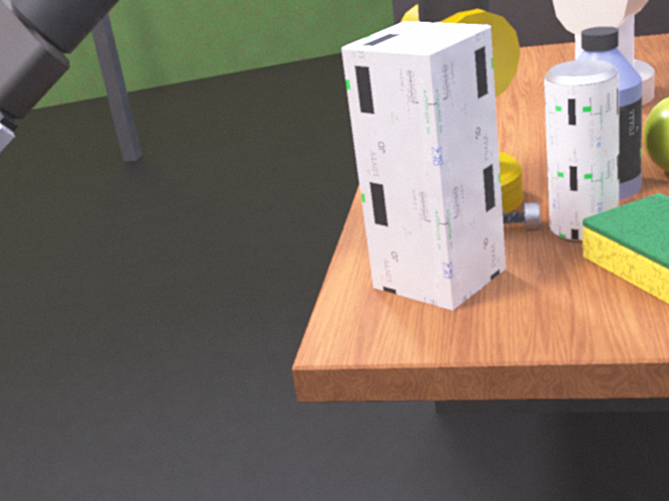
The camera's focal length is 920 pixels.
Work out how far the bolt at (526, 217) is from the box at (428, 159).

0.163 meters

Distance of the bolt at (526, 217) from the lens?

0.746 meters

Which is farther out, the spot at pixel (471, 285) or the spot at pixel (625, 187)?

the spot at pixel (625, 187)

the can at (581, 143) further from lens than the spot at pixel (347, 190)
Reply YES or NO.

NO

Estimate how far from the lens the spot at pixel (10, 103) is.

0.622 meters

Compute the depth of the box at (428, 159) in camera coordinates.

0.616 meters

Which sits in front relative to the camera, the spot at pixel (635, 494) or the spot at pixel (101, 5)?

the spot at pixel (101, 5)

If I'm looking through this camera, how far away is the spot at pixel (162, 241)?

2.402 meters

